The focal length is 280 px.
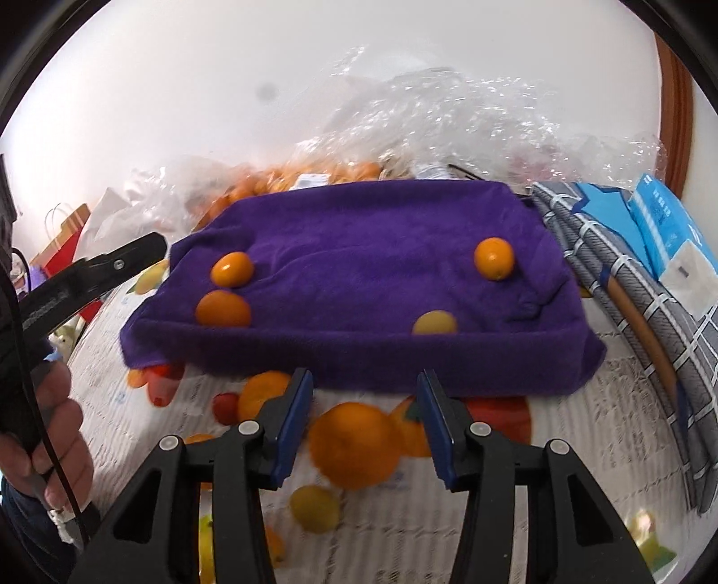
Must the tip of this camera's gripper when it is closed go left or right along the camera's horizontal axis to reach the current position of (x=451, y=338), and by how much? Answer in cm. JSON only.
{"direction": "right", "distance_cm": 4.2}

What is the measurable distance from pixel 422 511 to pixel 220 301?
0.18 m

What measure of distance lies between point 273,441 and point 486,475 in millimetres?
60

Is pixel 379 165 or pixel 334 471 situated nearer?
pixel 334 471

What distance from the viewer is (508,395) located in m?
0.13

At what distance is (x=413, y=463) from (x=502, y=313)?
114 millimetres

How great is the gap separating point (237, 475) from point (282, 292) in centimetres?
18.0

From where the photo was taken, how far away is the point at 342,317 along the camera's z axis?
0.648 ft

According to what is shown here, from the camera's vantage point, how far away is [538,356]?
12.3 cm

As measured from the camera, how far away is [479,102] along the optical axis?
0.930ft

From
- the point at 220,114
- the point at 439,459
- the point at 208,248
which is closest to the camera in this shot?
the point at 439,459

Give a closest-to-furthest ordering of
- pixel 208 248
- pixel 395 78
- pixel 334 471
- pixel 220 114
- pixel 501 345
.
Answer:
1. pixel 334 471
2. pixel 501 345
3. pixel 208 248
4. pixel 395 78
5. pixel 220 114

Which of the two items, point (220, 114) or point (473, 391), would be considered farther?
point (220, 114)

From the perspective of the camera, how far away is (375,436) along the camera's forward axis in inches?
4.21

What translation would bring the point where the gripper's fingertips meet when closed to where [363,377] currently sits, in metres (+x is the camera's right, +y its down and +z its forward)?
(-0.002, 0.003, 0.019)

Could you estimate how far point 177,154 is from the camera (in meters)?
0.41

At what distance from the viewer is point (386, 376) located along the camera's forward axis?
145 millimetres

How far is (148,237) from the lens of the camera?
123 mm

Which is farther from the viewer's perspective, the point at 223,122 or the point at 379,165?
the point at 223,122

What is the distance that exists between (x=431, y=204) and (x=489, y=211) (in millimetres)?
62

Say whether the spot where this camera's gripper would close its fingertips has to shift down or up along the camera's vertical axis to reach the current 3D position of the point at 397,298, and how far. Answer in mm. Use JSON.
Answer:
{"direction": "up", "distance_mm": 42}

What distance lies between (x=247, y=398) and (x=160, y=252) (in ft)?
0.33

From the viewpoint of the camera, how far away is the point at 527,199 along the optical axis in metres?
0.23

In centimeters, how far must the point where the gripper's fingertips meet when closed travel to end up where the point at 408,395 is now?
3.6

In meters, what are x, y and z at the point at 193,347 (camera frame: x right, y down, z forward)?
(-0.121, 0.030, 0.167)

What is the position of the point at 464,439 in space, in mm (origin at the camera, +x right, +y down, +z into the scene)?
(29, 39, 71)

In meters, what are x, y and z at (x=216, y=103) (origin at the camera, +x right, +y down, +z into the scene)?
(-0.264, -0.360, 0.340)
